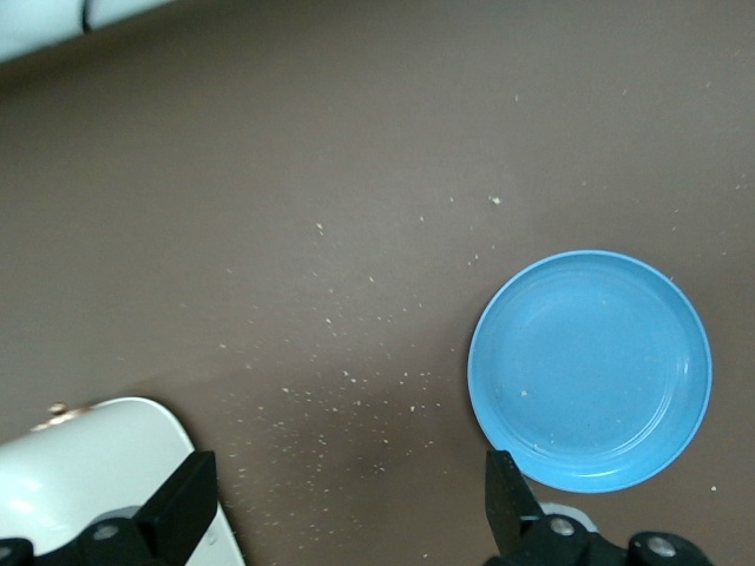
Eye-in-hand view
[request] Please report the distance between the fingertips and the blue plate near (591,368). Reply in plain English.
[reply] Estimated at 0.293 m.
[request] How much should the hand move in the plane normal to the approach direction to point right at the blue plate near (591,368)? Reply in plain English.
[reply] You'd move 0.189 m to the right and 0.026 m down.
